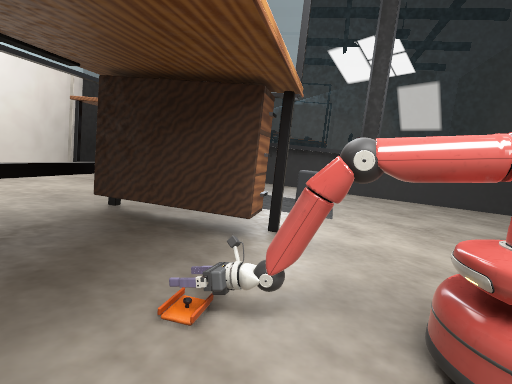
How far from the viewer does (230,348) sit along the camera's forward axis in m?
0.670

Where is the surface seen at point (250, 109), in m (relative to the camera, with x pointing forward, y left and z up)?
(1.423, 0.024, 0.364)

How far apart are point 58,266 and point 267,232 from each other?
96.7cm

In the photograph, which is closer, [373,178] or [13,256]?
[373,178]

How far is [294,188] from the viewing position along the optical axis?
13.587 ft

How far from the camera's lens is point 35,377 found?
53.5 centimetres

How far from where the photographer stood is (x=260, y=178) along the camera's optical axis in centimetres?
156.8

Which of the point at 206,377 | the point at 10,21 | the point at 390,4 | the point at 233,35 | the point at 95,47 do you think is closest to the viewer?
the point at 206,377

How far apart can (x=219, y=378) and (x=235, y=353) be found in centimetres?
8.0

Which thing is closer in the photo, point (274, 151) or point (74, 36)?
point (74, 36)

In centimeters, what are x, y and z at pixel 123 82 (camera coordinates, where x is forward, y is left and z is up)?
(155.5, 63.9, 52.8)

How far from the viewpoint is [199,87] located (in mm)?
1468

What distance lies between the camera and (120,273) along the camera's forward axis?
0.979 metres

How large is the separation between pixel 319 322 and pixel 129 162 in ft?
3.931

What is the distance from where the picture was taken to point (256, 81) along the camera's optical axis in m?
1.488

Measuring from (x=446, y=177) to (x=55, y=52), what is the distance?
60.01 inches

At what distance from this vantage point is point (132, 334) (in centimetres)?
68.1

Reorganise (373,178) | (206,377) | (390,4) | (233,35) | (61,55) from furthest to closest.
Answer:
(390,4) > (61,55) > (233,35) > (373,178) > (206,377)

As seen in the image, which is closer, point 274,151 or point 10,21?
point 10,21

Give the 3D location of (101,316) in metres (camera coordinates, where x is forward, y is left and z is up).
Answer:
(0.736, 0.353, -0.284)

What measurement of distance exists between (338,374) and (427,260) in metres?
1.074

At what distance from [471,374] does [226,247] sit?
0.933 m

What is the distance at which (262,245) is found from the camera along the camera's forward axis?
1.440 meters
